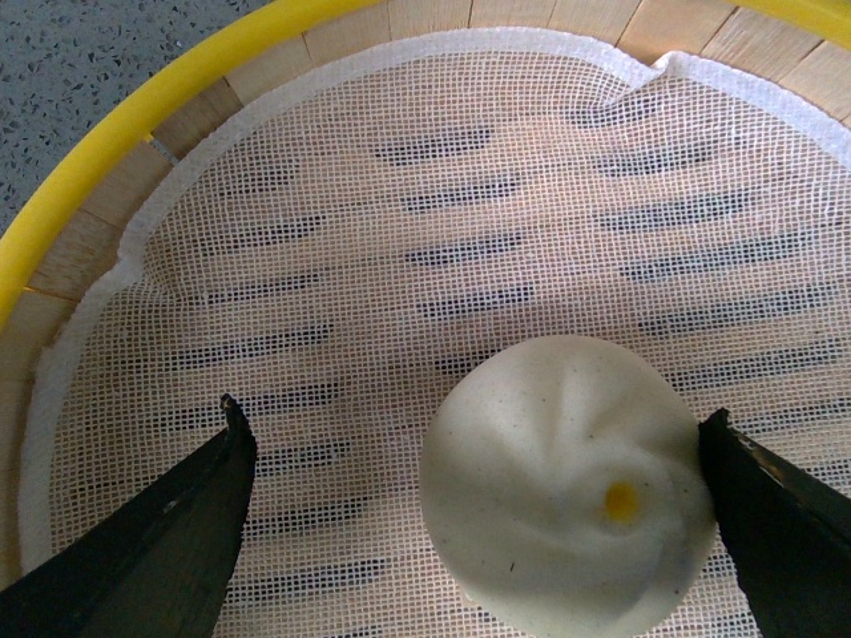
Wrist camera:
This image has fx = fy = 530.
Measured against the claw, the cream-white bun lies right.
